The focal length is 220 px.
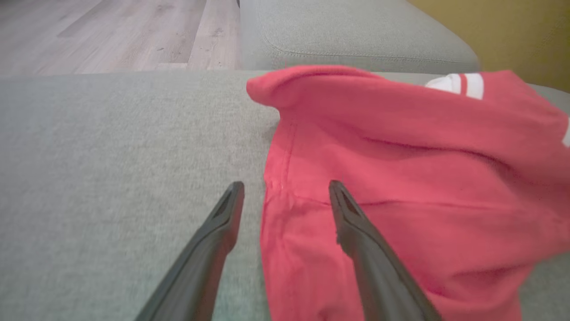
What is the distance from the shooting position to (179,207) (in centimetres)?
13.6

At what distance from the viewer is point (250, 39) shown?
19.85 inches

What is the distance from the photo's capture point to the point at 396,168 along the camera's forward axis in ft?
0.427

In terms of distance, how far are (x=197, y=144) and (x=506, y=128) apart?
0.198 m

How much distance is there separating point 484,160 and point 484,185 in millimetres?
15

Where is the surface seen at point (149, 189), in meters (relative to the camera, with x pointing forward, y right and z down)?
(0.143, -0.090, 0.013)

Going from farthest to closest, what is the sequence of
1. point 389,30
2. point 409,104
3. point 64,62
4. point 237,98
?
point 64,62 > point 389,30 > point 237,98 > point 409,104

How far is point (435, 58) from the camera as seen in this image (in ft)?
1.507

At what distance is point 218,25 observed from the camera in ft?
4.175

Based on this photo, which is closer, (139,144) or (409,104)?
(409,104)

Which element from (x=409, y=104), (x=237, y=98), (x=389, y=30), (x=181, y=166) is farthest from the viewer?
(x=389, y=30)

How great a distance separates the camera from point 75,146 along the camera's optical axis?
0.163 metres

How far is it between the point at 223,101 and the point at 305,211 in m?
0.142

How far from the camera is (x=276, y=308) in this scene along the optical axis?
0.103m

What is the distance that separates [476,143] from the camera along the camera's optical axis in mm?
113

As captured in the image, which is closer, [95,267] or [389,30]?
[95,267]

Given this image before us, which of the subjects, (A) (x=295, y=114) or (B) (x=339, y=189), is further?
(A) (x=295, y=114)

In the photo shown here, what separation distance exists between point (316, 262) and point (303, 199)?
0.128 feet

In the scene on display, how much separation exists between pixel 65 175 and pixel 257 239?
0.142m

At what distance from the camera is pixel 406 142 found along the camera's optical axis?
131 mm

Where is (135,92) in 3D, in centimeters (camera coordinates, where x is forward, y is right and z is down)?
(21.9, -15.3, -7.9)

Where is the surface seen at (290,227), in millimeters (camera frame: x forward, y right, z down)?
(131, 3, 34)

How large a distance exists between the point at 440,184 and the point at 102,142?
0.770 feet
